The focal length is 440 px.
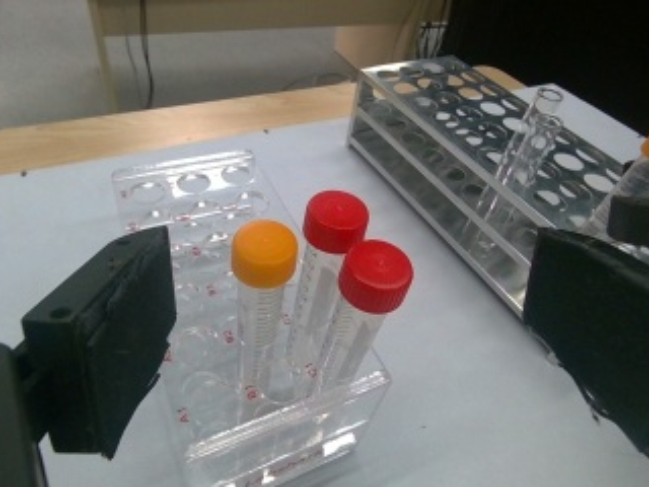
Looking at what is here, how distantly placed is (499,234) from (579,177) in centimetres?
6.1

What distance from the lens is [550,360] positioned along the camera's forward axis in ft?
0.877

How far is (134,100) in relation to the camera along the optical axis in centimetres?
166.3

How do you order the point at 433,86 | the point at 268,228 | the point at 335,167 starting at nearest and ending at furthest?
the point at 268,228, the point at 433,86, the point at 335,167

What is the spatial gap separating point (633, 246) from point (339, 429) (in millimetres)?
180

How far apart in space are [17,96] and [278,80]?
1065 mm

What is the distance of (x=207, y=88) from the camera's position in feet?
6.048

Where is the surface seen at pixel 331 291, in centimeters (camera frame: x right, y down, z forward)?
(0.2, 1.7, 15.9)

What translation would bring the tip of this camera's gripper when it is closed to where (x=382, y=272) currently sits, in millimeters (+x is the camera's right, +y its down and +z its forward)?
(12, 2, 15)

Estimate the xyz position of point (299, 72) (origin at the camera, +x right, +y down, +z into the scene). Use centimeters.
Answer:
(-12.4, -81.6, 208.3)

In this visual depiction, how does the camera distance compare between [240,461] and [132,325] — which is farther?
[240,461]

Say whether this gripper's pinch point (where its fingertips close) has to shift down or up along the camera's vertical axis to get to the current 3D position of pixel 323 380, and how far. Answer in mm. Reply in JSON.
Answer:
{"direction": "down", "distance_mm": 44}

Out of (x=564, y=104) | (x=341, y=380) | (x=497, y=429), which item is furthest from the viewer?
(x=564, y=104)

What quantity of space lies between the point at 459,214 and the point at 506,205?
0.148ft

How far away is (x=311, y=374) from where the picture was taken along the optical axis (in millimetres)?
163

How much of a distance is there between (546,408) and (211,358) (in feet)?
0.626

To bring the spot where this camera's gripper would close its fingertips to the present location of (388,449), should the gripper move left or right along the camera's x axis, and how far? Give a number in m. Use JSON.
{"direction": "right", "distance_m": 0.026}

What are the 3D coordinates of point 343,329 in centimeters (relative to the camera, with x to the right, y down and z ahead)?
(0.6, 2.8, 14.4)

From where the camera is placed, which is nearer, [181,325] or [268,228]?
[268,228]

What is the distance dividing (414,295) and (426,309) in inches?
0.49

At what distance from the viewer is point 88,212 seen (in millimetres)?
300

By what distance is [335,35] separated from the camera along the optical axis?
7.979ft

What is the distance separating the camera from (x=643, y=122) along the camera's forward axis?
1029 mm

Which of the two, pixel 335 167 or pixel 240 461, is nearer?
pixel 240 461

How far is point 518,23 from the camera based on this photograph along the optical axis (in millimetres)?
1257

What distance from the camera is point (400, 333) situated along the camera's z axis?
26.8cm

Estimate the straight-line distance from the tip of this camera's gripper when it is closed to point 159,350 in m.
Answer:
0.049
